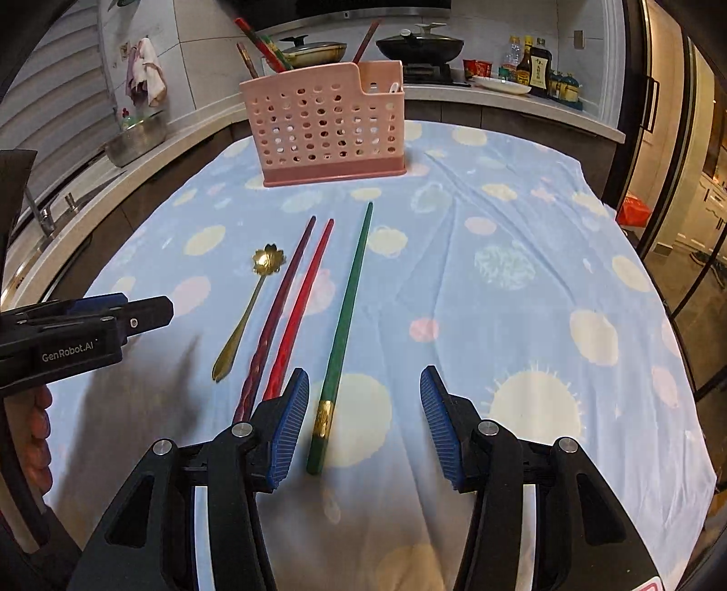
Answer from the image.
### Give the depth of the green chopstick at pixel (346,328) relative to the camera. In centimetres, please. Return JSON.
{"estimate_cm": 17.5}

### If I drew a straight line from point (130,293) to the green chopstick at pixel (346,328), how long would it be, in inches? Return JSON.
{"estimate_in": 9.6}

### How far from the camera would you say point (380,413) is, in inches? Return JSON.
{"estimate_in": 5.5}

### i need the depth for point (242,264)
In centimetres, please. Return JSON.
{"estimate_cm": 22.5}

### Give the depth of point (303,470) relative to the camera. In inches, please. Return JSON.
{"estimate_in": 4.8}

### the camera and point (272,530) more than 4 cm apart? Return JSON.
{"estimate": true}

